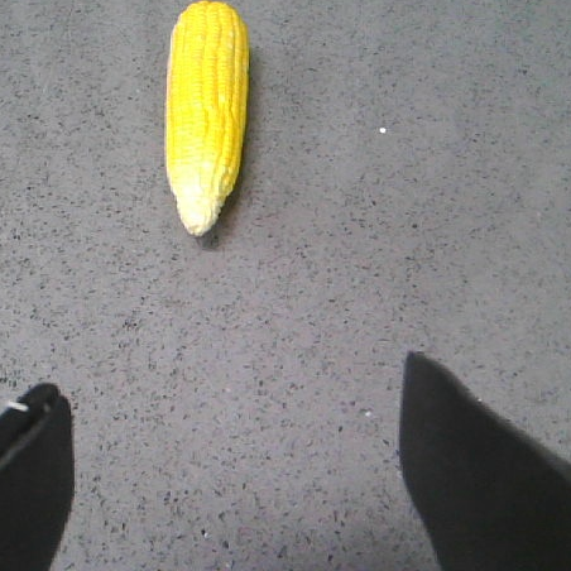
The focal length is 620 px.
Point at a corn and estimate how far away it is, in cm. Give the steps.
Position in the image: (209, 65)
Opposite edges: (166, 116), (244, 120)
Apparent size = sqrt((244 - 166)^2 + (120 - 116)^2) = 78 px
Actual size ≈ 4.5 cm
Distance from the camera = focal length * actual size / apparent size = 620 * 4.5 / 78 = 35.8 cm
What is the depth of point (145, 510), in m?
0.260
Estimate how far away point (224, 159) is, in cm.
33.8
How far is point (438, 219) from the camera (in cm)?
35.8
